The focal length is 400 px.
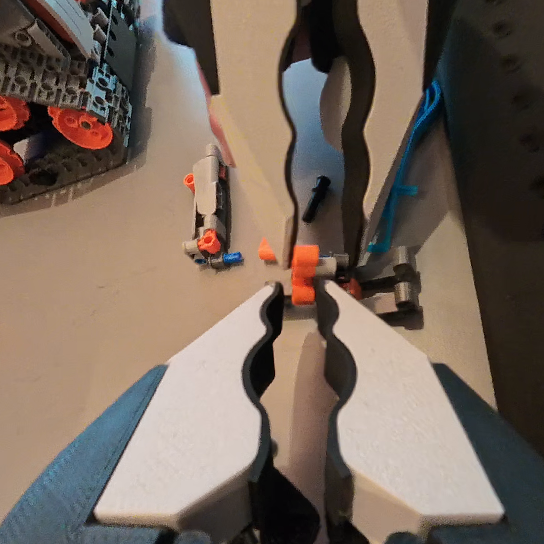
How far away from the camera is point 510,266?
0.452 feet

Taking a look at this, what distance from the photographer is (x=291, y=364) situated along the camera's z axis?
17.0 centimetres

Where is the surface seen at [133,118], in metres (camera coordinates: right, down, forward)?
(-0.093, -0.101, 0.300)

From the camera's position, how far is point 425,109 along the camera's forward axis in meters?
0.199

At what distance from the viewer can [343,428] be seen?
73mm

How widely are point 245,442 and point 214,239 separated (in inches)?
5.51

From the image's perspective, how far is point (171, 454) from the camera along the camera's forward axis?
7.0 centimetres

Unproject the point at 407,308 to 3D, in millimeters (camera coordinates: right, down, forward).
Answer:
(55, 16, 157)

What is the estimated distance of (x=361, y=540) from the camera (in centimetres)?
12.7

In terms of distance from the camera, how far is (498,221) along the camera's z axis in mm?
148

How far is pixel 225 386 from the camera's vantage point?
0.086 m

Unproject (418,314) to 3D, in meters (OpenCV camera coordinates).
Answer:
(0.061, 0.019, 0.160)

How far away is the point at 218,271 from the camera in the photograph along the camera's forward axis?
8.27 inches
